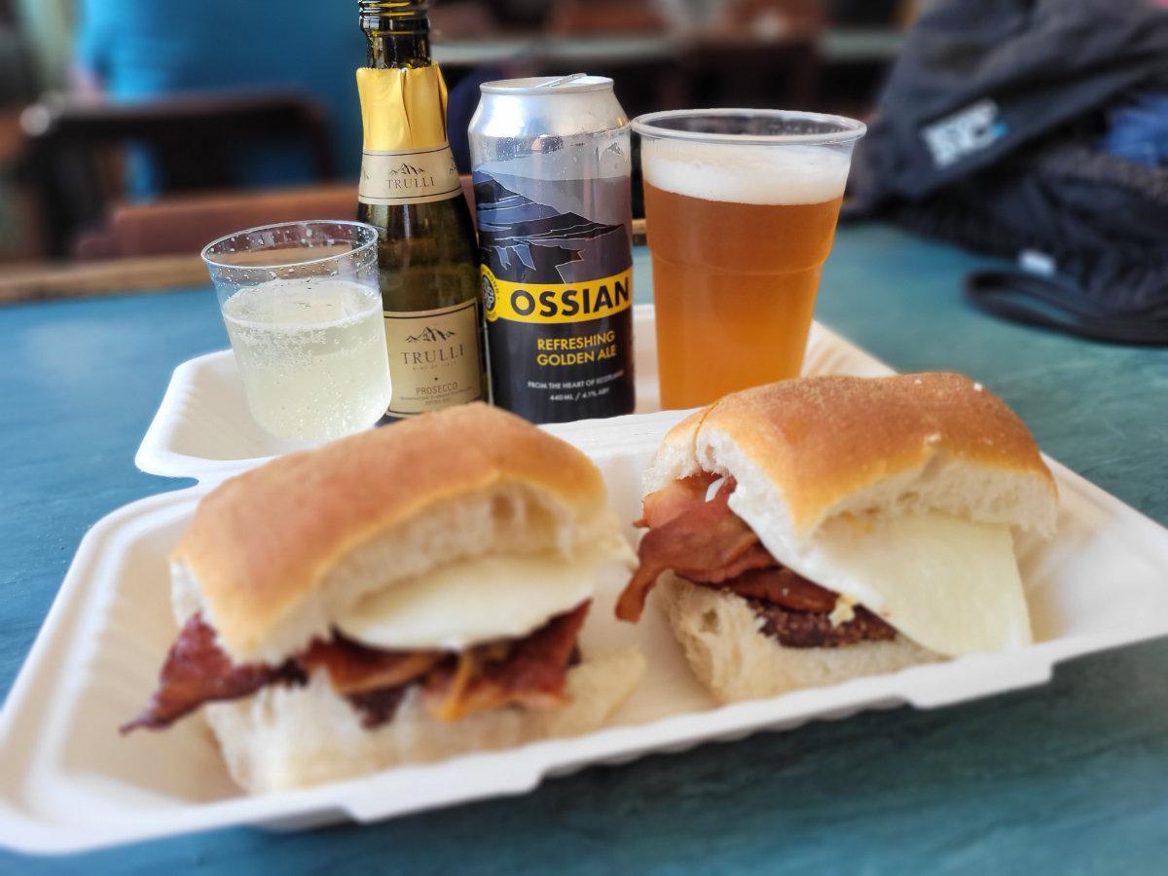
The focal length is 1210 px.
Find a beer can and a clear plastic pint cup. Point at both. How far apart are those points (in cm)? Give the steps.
Beer can: pixel (556, 246), depth ~ 50.2 cm
Clear plastic pint cup: pixel (738, 240), depth ~ 52.3 cm
Difference across the image ~ 7.8 cm
Depth difference = 52.3 - 50.2 = 2.1 cm
Total distance = sqrt(difference across the image**2 + depth difference**2) = sqrt(7.8**2 + 2.1**2) = 8.1 cm
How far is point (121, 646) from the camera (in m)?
0.390
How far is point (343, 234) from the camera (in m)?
0.544
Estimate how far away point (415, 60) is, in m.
0.514
